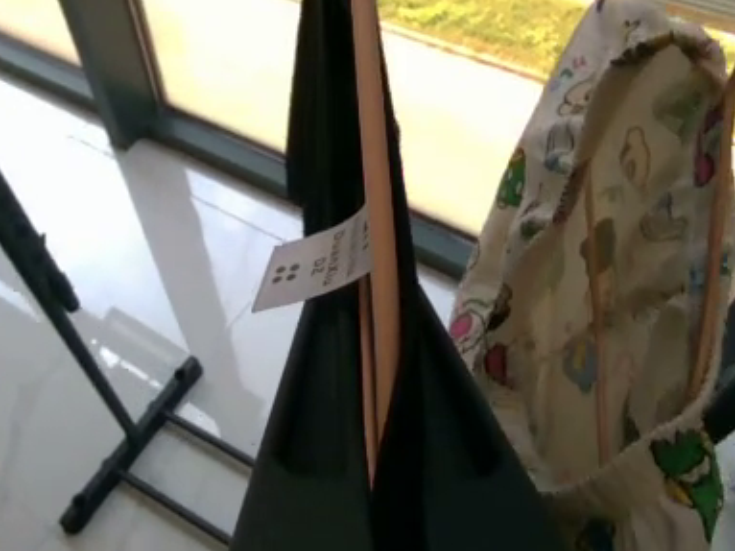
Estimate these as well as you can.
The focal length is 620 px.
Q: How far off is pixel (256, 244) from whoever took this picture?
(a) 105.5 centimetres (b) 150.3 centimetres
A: a
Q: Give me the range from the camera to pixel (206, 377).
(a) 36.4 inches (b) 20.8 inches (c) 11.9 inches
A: a
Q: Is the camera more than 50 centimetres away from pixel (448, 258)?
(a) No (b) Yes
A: b
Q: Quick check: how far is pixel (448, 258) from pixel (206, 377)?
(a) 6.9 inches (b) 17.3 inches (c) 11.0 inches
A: b
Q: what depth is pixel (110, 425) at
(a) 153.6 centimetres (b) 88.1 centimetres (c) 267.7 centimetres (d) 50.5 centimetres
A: b
